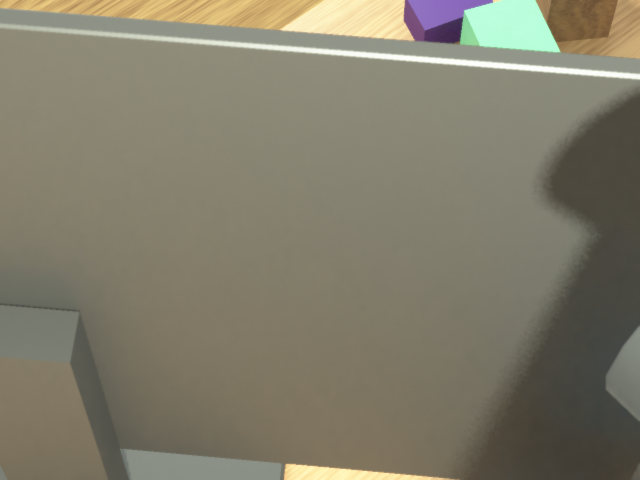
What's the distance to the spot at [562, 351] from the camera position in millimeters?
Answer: 714mm
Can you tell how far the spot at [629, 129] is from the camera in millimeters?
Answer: 554mm
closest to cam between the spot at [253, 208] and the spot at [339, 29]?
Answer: The spot at [253, 208]
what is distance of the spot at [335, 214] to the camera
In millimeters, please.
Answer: 626mm
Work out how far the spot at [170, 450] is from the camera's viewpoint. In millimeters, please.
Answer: 868mm
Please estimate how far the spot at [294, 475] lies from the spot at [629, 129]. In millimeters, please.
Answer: 478mm
